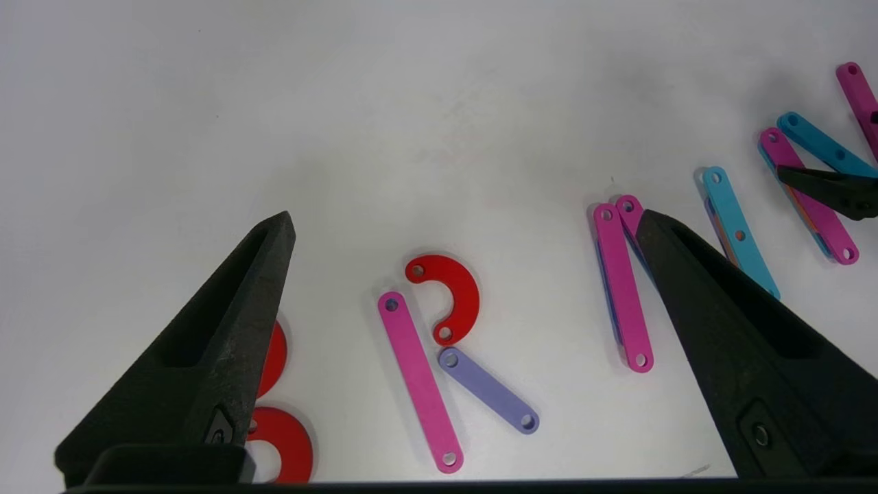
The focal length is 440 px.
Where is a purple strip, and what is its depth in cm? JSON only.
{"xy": [489, 389], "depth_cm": 32.0}
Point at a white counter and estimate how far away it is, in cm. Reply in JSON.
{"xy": [343, 103], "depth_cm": 34.9}
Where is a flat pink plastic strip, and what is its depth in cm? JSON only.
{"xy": [420, 380], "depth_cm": 31.0}
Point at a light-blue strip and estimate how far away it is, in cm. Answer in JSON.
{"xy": [737, 230], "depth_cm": 35.4}
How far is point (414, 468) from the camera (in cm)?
31.0
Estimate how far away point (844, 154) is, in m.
0.379
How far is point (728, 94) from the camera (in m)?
0.385
